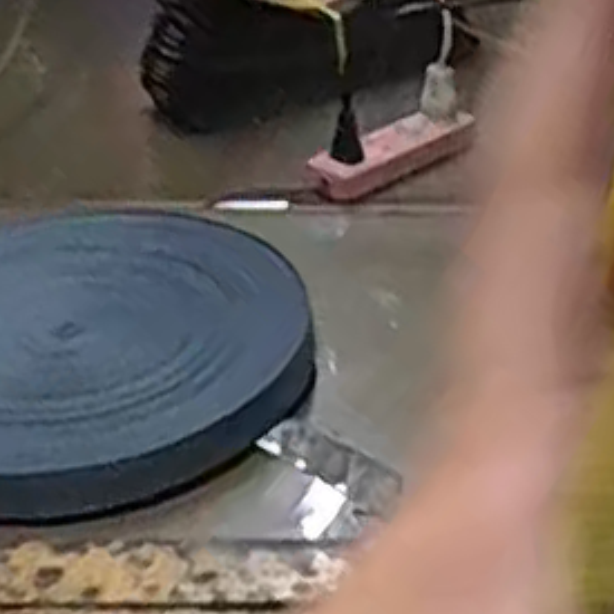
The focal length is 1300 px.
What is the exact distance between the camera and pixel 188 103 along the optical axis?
3.604ft

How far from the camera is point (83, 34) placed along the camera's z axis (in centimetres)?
126.8

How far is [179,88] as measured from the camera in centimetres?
107.8

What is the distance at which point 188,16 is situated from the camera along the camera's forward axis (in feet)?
3.417

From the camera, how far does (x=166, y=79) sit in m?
1.065

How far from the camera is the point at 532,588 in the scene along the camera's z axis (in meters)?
0.139

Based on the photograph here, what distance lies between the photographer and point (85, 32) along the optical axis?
4.166ft

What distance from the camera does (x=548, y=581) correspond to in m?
0.139

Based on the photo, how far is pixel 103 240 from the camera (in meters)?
0.795
